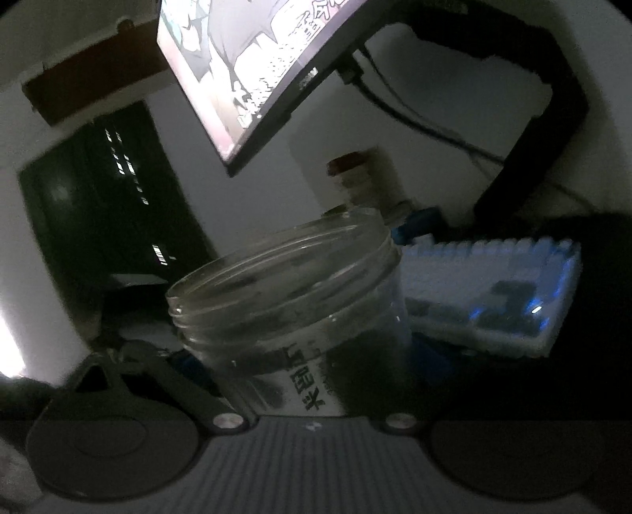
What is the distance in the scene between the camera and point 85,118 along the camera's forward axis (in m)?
1.052

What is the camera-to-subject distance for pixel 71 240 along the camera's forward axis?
42.52 inches

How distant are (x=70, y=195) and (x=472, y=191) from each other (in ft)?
5.319

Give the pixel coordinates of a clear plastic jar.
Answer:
(292, 301)

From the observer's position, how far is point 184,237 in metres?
1.321

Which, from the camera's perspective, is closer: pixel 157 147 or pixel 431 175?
pixel 431 175

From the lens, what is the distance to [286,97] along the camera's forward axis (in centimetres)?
26.2

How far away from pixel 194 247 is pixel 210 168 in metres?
0.391

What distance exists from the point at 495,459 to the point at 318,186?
827mm

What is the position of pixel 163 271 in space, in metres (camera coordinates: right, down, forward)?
(-0.731, 0.037, 1.289)

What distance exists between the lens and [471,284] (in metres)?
0.257

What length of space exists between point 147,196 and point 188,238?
0.978ft

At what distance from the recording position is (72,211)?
107.9 centimetres

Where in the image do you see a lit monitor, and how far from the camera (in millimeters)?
(253, 71), 275 millimeters

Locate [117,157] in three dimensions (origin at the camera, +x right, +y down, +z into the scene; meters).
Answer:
(-0.985, -0.527, 1.166)

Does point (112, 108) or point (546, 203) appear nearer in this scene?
point (546, 203)

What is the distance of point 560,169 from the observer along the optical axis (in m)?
0.273

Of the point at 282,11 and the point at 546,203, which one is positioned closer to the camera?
the point at 282,11

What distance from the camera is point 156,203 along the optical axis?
1262 mm
